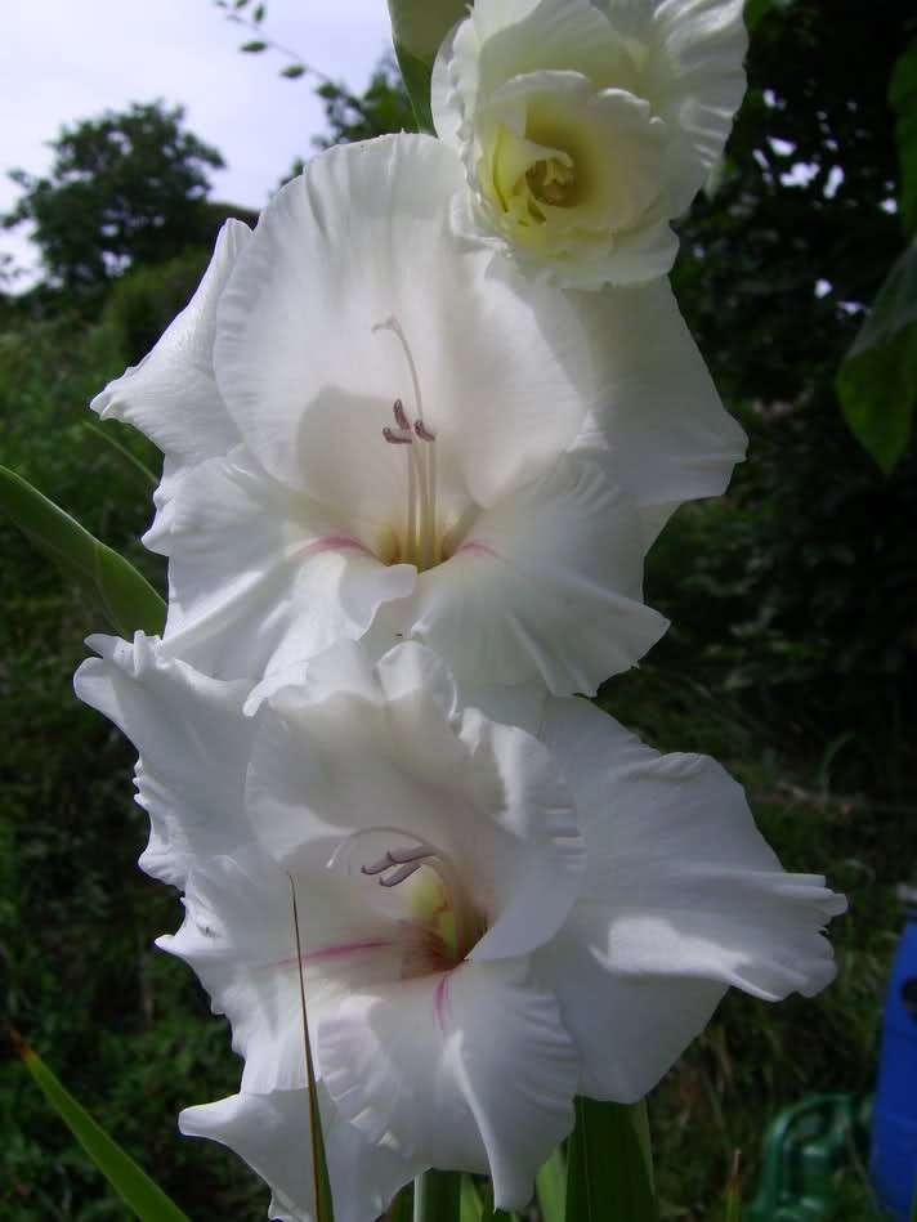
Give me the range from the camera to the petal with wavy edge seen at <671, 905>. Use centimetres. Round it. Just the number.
29
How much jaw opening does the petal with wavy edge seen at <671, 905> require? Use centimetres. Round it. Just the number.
5
